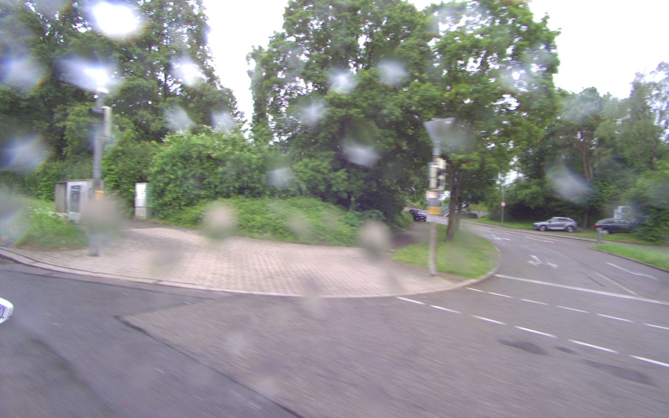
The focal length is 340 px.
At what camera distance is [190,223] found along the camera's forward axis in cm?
1300

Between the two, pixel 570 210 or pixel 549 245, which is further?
pixel 570 210

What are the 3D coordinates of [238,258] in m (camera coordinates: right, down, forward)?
(-2.39, 0.95, 8.38)

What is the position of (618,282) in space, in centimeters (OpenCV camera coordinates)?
(987, 216, 1202)

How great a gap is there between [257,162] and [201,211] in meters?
3.06

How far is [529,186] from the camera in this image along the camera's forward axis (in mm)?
48370

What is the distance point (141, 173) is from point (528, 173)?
155 feet

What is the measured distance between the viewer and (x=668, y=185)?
89.8 feet

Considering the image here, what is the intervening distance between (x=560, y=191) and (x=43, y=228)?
49.0 m

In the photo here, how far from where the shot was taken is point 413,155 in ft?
74.9

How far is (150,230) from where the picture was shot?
11.7m

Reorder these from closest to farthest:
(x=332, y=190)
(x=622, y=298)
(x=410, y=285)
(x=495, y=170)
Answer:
1. (x=410, y=285)
2. (x=622, y=298)
3. (x=332, y=190)
4. (x=495, y=170)

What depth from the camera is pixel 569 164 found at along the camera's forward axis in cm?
4278

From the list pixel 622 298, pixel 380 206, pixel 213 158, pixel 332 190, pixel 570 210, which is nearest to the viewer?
pixel 622 298

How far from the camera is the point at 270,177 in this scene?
14.6 meters

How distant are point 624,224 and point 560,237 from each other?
5246 millimetres

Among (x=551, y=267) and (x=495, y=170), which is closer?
(x=551, y=267)

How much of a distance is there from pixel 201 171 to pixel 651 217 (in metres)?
34.3

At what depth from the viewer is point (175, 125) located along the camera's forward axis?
59.6 feet

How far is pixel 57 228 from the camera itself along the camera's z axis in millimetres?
8290

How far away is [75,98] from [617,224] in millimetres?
46002

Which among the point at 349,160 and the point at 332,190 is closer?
the point at 332,190

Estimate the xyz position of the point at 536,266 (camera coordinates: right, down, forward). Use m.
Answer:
(8.62, 1.99, 14.77)
